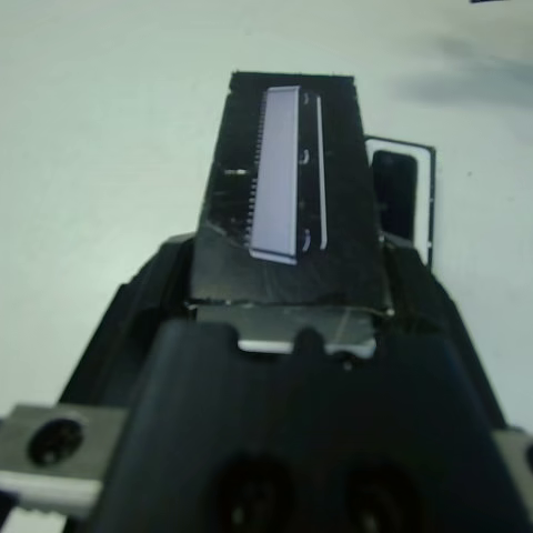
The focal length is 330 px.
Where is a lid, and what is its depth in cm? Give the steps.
Location: (285, 199)
Edge pixels: (208, 185), (374, 195)
Apparent size = √((374 − 208)² + (195 − 185)²) = 166 px
Physical size ≈ 5.0 cm
Depth = focal length × physical size ÷ apparent size = 330 × 5.0 ÷ 166 = 9.9 cm
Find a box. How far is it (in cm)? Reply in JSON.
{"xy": [426, 199], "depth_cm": 18.9}
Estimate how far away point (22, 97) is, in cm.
25.3
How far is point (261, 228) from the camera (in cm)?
9.2
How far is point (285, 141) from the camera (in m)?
0.110
